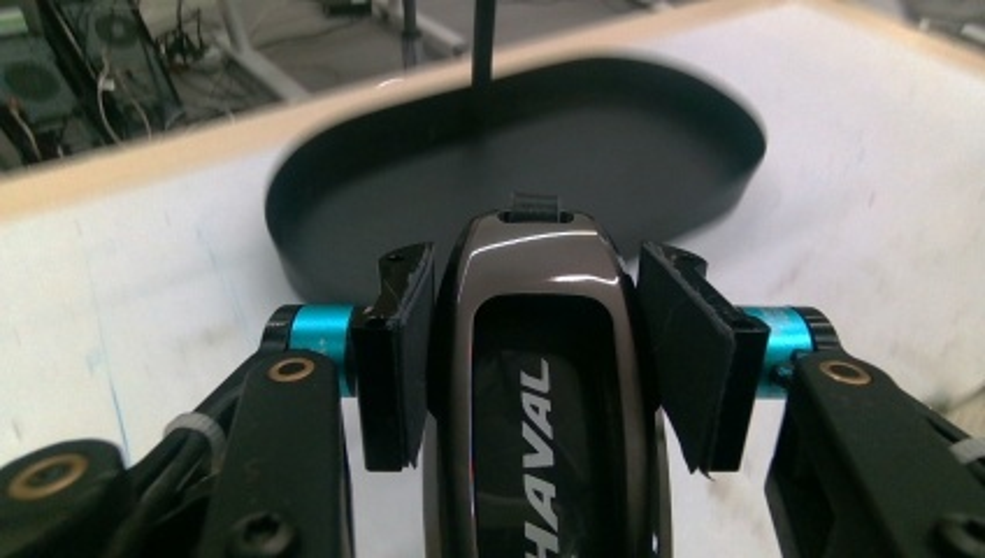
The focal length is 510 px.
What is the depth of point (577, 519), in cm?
8.1
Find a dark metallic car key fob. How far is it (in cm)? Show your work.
Pixel: (537, 447)
Opposite edges: (430, 376), (640, 376)
Size in the image = 640 - 430 = 210 px
Physical size ~ 3.7 cm
Depth = focal length * physical size / size in the image = 510 * 3.7 / 210 = 9.0 cm
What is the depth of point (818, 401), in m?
0.06
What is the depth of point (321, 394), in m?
0.06
